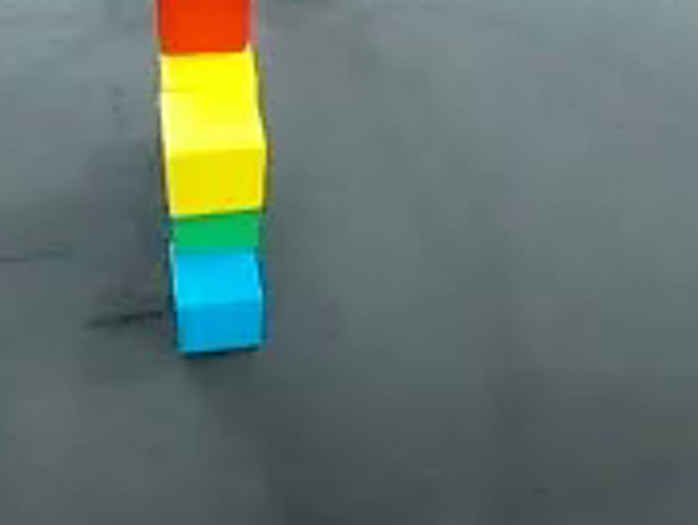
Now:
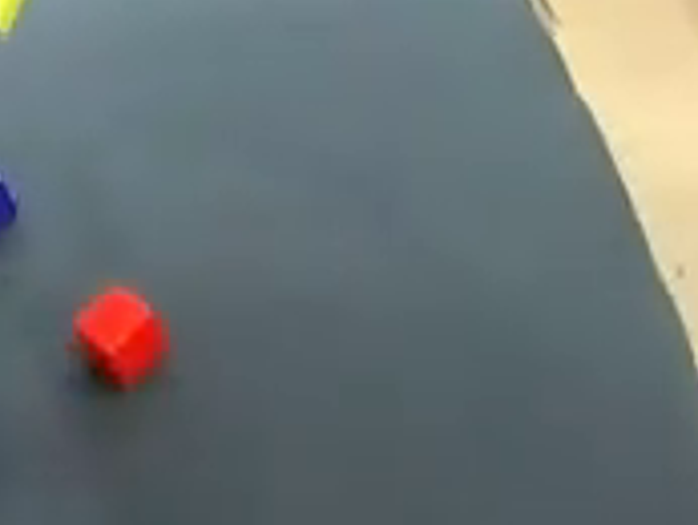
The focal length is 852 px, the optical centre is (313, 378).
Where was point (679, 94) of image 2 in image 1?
hidden
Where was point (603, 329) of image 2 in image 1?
[669, 3]
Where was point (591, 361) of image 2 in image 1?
[666, 17]
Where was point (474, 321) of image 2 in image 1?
out of view
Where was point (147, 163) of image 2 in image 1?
out of view
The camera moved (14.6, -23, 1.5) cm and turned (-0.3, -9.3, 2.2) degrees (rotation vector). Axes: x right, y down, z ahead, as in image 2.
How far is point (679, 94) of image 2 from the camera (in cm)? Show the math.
Same point in image 1: hidden, so can't triangulate
Depth ≈ 156.3 cm
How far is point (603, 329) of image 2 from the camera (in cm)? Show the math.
Same point in image 1: (669, 3)
Lens distortion: too large to triangulate
Depth ≈ 41.9 cm
